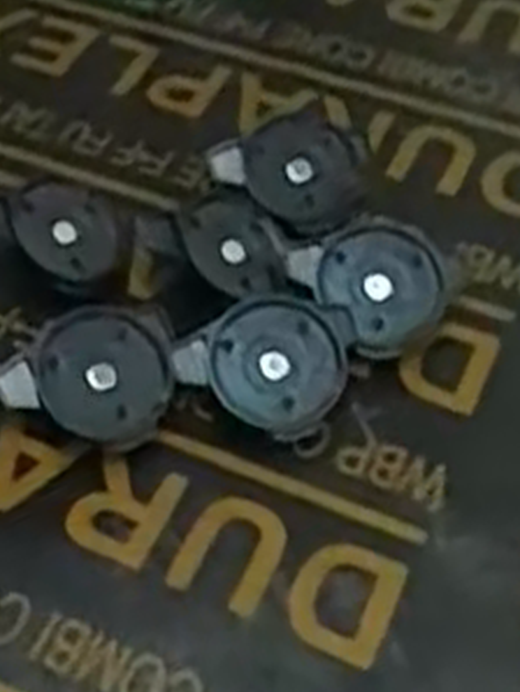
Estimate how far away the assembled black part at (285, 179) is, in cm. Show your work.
Endpoints: (218, 143), (343, 221)
Physical span ≈ 5.5 cm
Apparent span = √((343 - 218)² + (221 - 143)²) = 147 px
Focal length ≈ 1390 px
Depth = focal length · physical span / apparent span = 1390 · 5.5 / 147 = 52.0 cm
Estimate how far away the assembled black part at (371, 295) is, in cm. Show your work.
Endpoints: (334, 232), (428, 334)
Physical span ≈ 4.7 cm
Apparent span = √((428 - 334)² + (334 - 232)²) = 139 px
Depth = focal length · physical span / apparent span = 1390 · 4.7 / 139 = 47.0 cm
